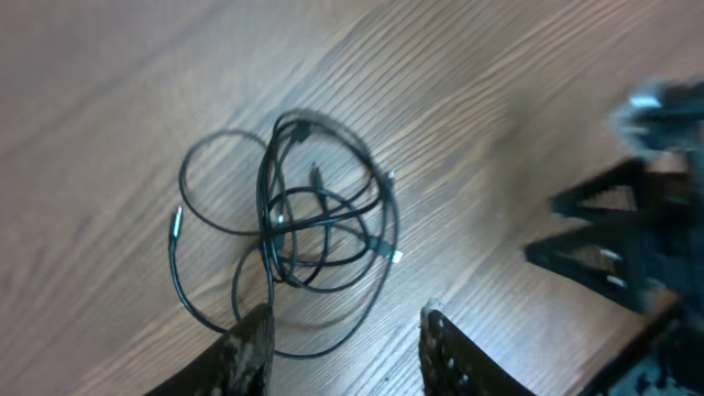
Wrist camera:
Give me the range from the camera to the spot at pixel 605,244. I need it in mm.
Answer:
226 mm
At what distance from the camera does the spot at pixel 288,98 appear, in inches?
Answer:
14.3 in
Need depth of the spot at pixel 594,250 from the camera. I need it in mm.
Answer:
240 mm
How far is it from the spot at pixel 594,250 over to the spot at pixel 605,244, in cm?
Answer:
1.5 cm
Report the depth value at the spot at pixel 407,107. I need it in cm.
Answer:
38.2 cm
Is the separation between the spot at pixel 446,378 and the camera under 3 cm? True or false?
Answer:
false
